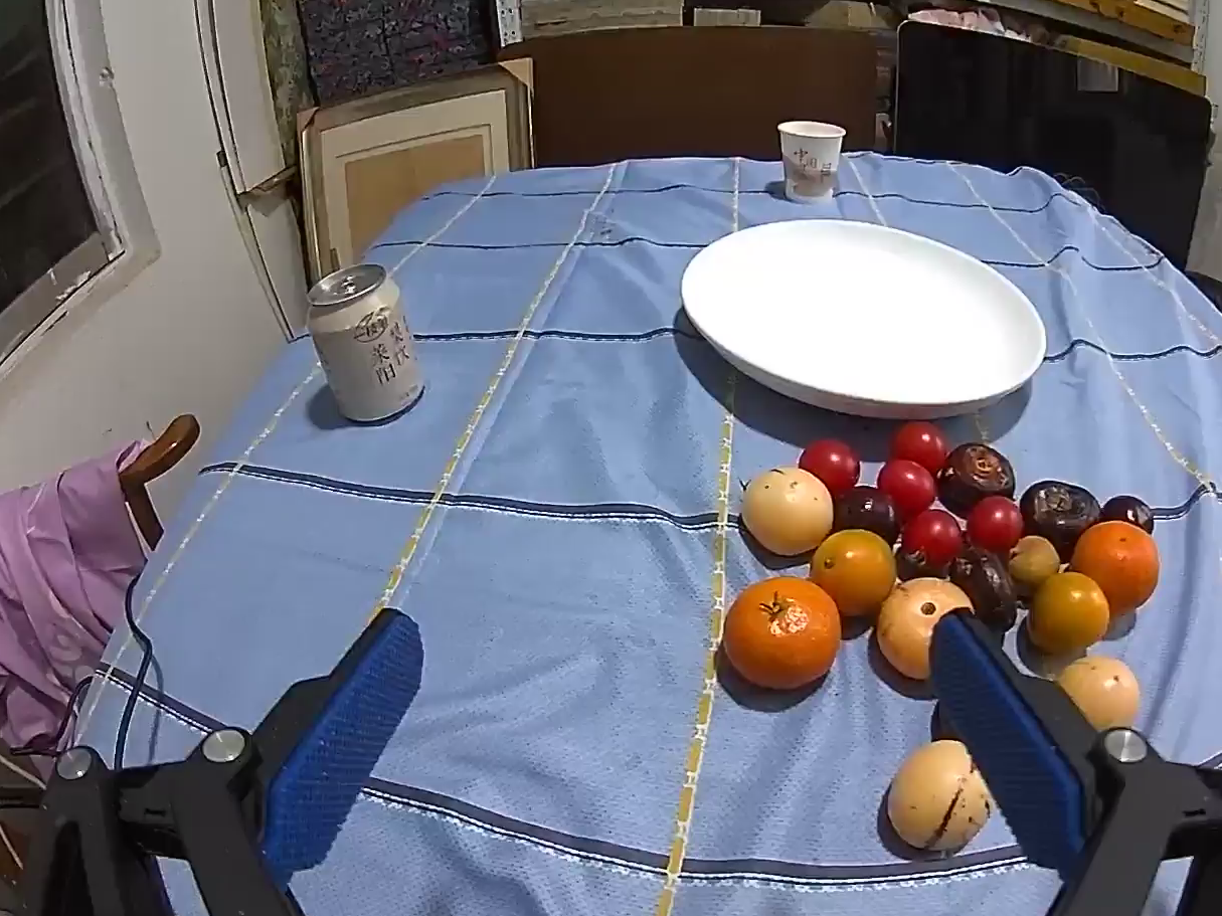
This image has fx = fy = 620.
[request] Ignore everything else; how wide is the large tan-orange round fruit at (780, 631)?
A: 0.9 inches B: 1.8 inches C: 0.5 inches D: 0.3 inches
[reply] B
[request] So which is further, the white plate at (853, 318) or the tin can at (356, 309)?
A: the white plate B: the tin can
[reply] A
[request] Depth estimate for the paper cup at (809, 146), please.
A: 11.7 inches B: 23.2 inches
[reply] B
